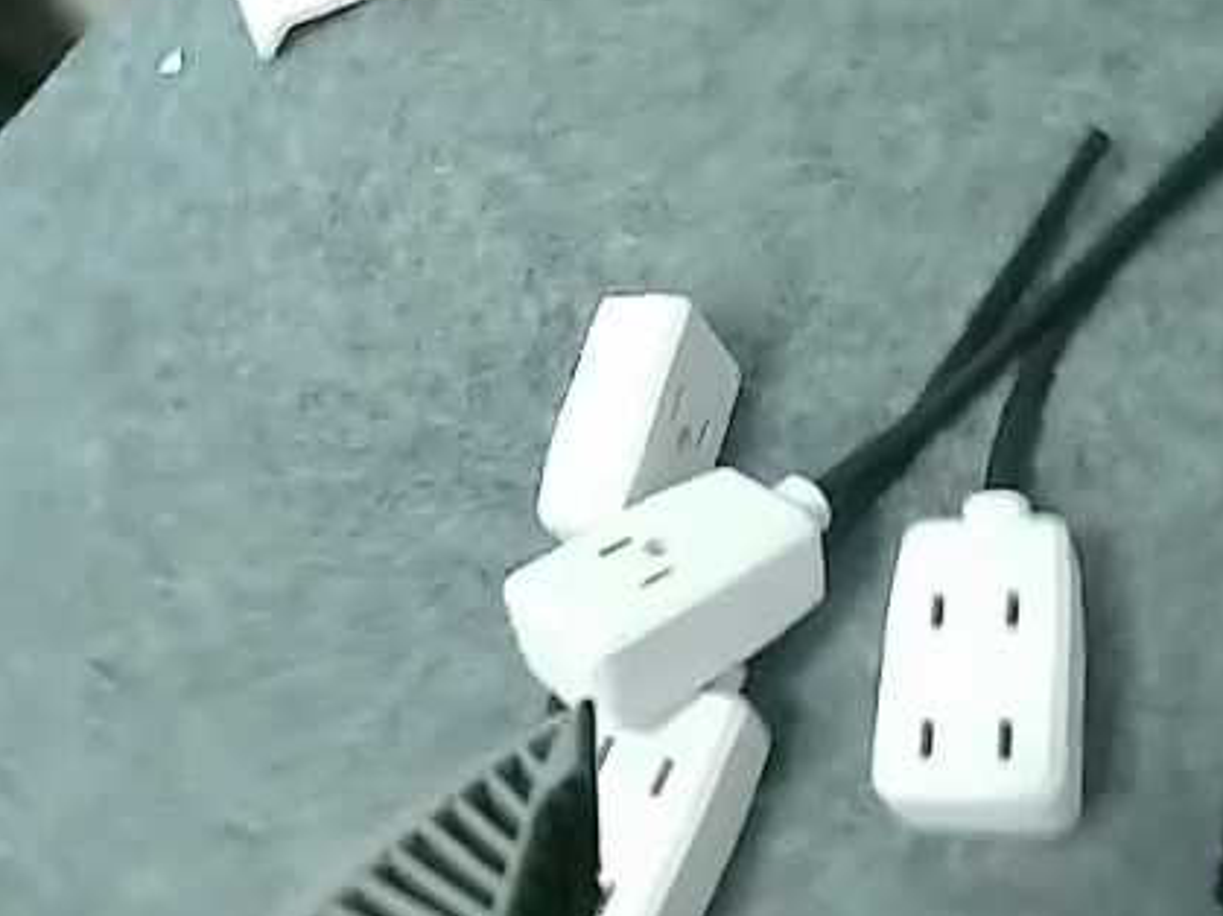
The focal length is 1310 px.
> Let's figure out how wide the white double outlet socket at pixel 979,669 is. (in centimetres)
2.8 centimetres
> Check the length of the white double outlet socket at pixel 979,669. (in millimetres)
51 millimetres
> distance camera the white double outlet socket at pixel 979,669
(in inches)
7.2 inches
